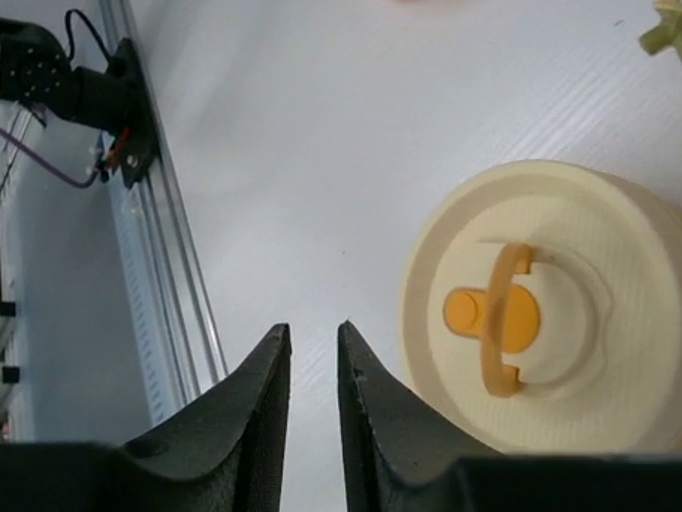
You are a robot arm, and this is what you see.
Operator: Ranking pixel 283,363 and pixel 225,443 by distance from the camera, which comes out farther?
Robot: pixel 283,363
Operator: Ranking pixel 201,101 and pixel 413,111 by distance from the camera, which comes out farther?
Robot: pixel 201,101
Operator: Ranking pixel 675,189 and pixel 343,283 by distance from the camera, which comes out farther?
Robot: pixel 343,283
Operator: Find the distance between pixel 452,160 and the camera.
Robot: 323 mm
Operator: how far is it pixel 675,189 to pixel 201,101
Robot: 432 mm
